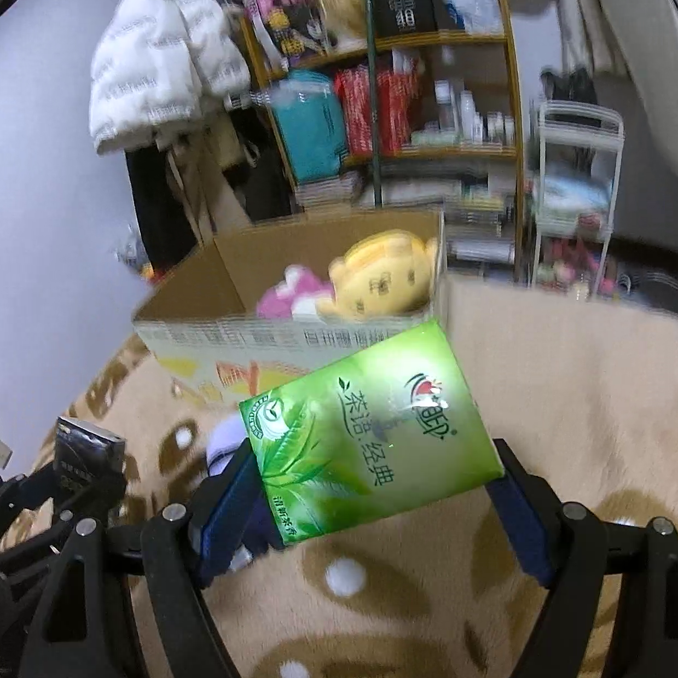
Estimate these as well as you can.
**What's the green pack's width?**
1.9 in.

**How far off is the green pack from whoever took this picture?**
3.8 in.

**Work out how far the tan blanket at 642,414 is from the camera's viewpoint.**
8.4 in.

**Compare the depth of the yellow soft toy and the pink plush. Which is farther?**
The pink plush.

